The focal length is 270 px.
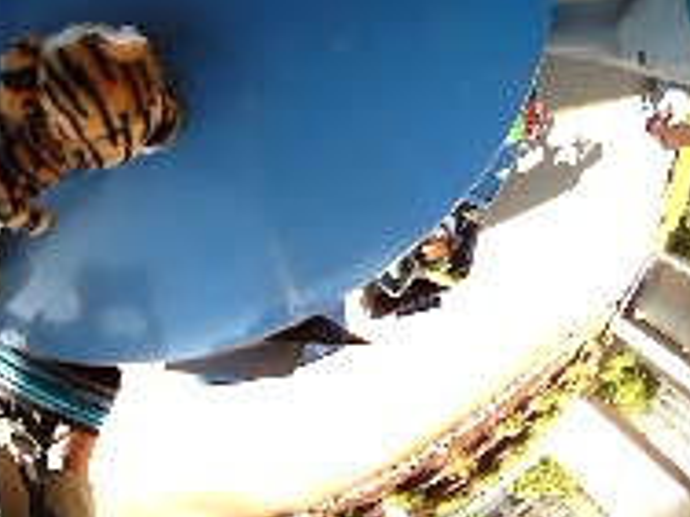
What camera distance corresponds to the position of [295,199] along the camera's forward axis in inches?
9.73

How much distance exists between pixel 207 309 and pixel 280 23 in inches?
10.61

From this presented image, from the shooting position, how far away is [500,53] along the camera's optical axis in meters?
0.248

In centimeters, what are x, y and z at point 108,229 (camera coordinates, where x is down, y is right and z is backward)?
(-1.9, -20.0, -18.8)

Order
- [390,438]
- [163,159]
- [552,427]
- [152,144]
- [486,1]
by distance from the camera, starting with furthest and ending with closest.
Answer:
[552,427], [390,438], [486,1], [163,159], [152,144]

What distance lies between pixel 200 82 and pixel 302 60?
0.271ft

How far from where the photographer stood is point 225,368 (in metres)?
0.695

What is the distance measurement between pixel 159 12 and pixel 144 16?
11mm

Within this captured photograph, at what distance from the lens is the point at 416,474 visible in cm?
406.0

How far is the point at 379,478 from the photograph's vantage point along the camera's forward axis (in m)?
3.605

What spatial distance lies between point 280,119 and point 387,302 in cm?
100.3

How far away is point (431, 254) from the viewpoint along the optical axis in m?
1.169

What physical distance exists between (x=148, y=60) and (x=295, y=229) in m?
0.185

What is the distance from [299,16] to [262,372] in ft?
2.641

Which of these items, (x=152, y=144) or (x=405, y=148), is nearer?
(x=152, y=144)

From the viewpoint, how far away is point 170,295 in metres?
0.242

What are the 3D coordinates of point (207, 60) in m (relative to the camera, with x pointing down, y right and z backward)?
(-0.144, -0.104, -0.160)

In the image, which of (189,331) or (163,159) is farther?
(189,331)

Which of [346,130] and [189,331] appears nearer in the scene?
[346,130]

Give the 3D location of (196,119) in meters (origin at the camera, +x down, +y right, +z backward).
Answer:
(-0.103, -0.115, -0.179)

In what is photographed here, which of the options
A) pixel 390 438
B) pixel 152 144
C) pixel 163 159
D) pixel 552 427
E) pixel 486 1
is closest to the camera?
pixel 152 144

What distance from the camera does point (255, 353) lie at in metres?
0.705

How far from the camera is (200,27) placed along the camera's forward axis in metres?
0.144
